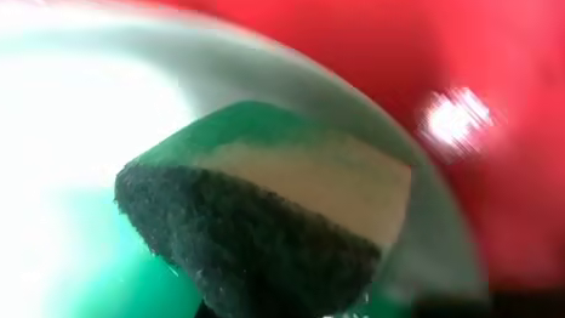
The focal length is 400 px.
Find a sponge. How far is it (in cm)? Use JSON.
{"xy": [262, 199], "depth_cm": 7.1}
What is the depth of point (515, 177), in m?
0.127
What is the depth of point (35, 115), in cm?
7.5
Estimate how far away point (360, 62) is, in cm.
10.1
